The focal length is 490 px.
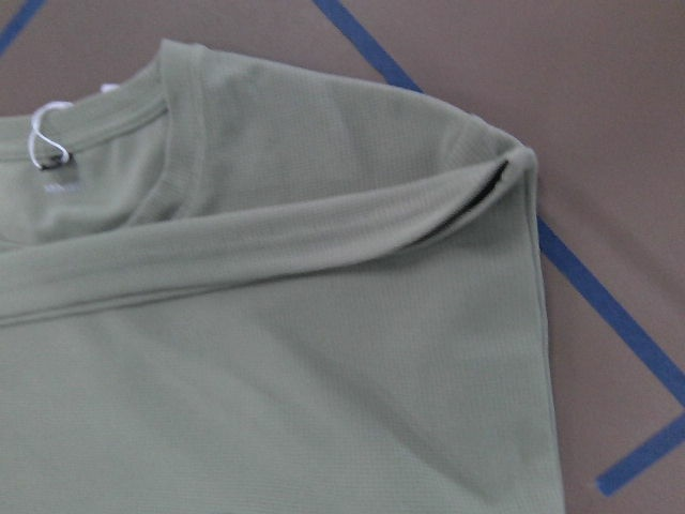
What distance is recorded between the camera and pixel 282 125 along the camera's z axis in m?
0.263

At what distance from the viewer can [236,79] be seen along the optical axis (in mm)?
268

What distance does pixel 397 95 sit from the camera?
250 mm

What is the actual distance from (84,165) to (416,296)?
0.204 metres

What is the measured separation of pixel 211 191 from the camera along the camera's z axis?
271 mm

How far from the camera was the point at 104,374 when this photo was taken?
11.20 inches

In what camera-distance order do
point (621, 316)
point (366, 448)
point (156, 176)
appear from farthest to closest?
point (156, 176)
point (366, 448)
point (621, 316)

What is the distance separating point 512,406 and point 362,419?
7.5 cm

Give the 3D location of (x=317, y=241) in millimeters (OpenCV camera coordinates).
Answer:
(-14, -7, 260)

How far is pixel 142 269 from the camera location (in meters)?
0.278

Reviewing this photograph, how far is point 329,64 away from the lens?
0.846 feet

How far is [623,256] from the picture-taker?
0.231 meters

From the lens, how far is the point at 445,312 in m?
0.248

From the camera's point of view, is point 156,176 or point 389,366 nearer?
point 389,366

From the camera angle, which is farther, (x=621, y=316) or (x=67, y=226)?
(x=67, y=226)

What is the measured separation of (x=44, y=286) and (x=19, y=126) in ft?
0.316

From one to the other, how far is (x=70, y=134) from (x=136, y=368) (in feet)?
0.463

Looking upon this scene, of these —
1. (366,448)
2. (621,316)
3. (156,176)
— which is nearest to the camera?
(621,316)

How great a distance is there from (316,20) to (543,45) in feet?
0.375

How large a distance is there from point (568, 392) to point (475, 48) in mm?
173

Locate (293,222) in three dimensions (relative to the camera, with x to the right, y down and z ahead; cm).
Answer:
(-2.7, -1.8, 26.2)

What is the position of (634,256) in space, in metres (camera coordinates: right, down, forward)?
(0.135, 0.000, 0.231)

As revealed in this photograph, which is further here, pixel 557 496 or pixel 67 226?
pixel 67 226
